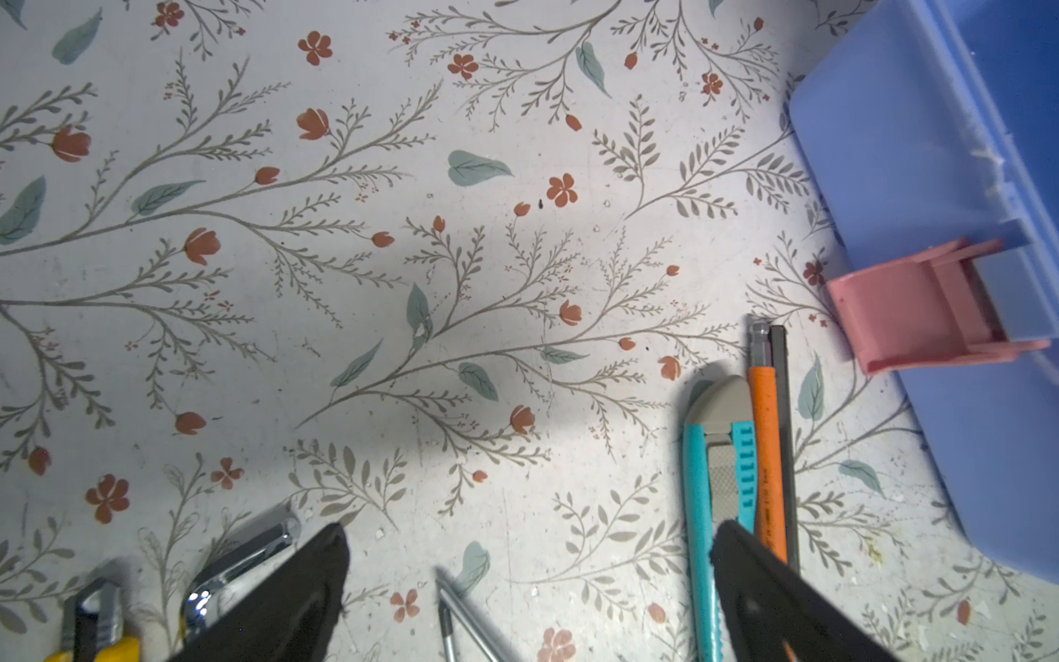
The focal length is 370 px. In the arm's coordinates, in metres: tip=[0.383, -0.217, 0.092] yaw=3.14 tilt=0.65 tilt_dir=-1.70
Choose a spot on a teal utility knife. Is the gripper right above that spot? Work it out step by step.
Teal utility knife: pixel (718, 423)
Going straight down, the gripper lands at: (511, 482)
Offset right in the picture ≈ 0.093 m
Offset up in the picture ≈ 0.024 m
Picture right, in the arm's axes = (cos(yaw), sin(yaw)) = (cos(3.14), sin(3.14)) = (-1.000, 0.002)
Picture up, in the arm's axes = (-sin(yaw), cos(yaw)) = (-0.002, -1.000)
Move = offset right · picture right + offset up · picture up = 0.093 · (-1.000, 0.002) + 0.024 · (-0.002, -1.000) = (-0.093, -0.024) m
New position = tip + move = (0.383, -0.217) + (-0.093, -0.024) = (0.290, -0.241) m
Length of the move = √((-0.093)² + (-0.024)²) = 0.096 m
Lined up (within 0.02 m)? 0.096 ≥ 0.02, so no
